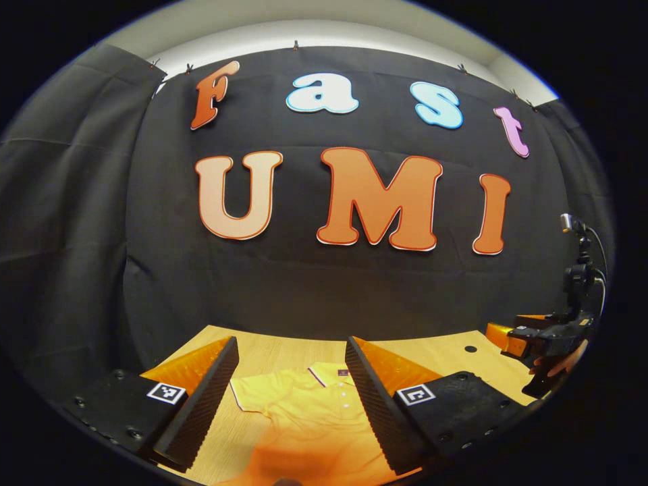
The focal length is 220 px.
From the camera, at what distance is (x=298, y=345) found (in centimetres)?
66.2

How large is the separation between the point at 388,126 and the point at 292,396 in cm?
89.6

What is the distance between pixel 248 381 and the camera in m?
0.43

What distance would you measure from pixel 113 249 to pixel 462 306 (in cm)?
134.6

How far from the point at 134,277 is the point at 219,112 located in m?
0.79

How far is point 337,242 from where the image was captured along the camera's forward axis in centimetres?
63.7

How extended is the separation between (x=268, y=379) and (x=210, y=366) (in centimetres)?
49.4

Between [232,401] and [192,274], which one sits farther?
[192,274]

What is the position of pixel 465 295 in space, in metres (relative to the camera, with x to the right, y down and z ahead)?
(0.548, 0.217, 0.672)

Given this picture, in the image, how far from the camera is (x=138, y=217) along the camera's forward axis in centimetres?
57.7

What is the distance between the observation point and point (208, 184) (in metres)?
0.63

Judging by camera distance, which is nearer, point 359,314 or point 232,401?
point 232,401

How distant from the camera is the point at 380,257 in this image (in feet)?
2.15

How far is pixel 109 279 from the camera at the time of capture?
0.47m

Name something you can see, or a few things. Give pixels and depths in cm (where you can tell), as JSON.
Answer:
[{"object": "wooden table", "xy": [273, 351], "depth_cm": 60.9}, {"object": "yellow shirt", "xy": [304, 418]}, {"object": "black cloth wall", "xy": [63, 236]}]

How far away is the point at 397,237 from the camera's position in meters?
0.62

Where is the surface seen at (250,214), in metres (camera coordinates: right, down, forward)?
(-0.230, -0.101, 0.642)
